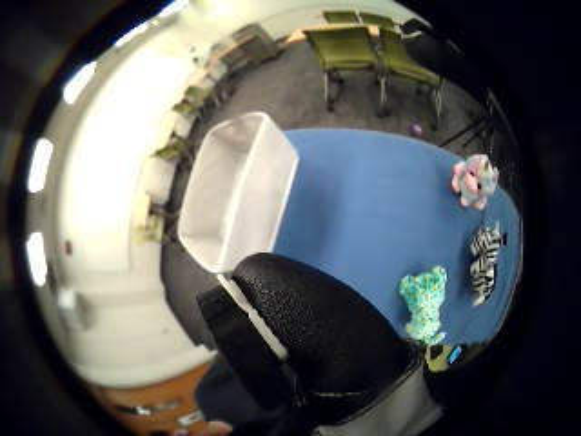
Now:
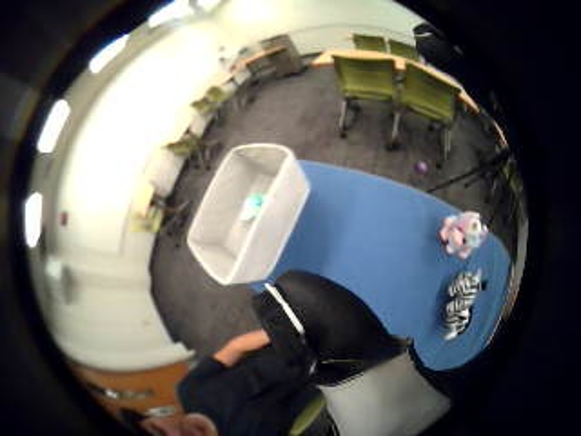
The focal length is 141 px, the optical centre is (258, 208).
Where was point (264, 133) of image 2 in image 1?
hidden
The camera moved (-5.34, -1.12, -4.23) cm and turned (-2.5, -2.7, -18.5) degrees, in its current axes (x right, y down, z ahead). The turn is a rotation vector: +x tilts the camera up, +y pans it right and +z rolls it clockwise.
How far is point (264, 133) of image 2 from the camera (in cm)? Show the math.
Same point in image 1: hidden, so can't triangulate
Estimated depth ~ 177.1 cm
